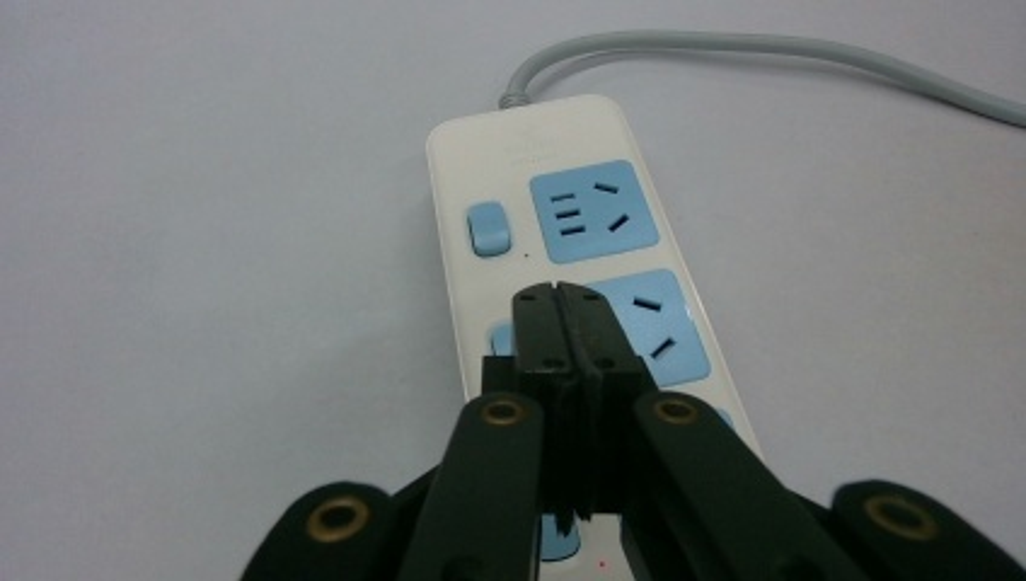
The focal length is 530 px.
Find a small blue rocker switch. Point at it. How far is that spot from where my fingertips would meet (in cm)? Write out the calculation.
Where the fingertips would meet: at (557, 325), depth ≈ 11.4 cm
Small blue rocker switch: at (485, 231), depth ≈ 16.0 cm
Forward = object depth − fingertip depth = 16.0 − 11.4 = 4.6 cm
Right of the fingertips ≈ -1.8 cm
Down from the fingertips ≈ -2.6 cm
Straight-line distance = √(forward² + right² + down²) = √(4.6² + (-1.8)² + (-2.6)²) = 5.6 cm
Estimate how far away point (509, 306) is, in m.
0.150
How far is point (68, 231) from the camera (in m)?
0.206
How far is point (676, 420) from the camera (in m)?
0.070
